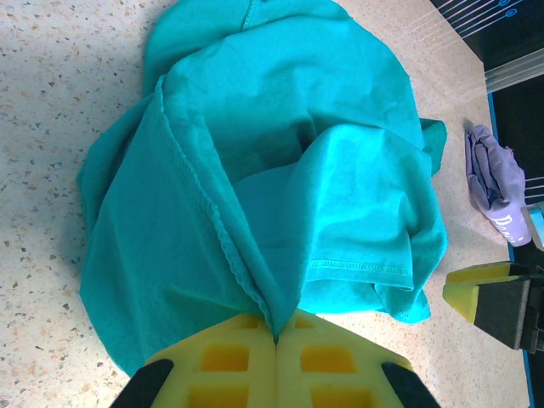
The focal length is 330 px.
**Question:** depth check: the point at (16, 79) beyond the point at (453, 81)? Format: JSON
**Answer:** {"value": false}

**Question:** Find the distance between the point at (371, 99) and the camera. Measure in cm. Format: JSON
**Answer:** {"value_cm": 31.0}

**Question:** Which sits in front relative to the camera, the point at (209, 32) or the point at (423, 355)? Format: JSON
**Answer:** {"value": "point at (209, 32)"}

